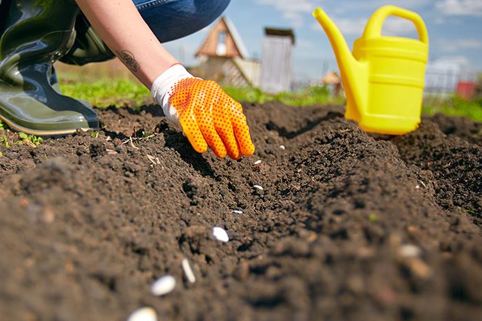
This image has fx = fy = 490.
**How wide is the orange work glove located at (203, 113) from the gripper's point of view (mm)? Roughly is fine. Tell me briefly.**
Looks like 95 mm.

**Grasp planning: width of the green rubber boot located at (87, 46) (mm)? Roughly is fine. Tell me briefly.**
Best guess: 107 mm.

**Who is nearer to the camera, the orange work glove located at (203, 113) or the yellow watering can located at (381, 72)? Tell me briefly.**
Closer: the orange work glove

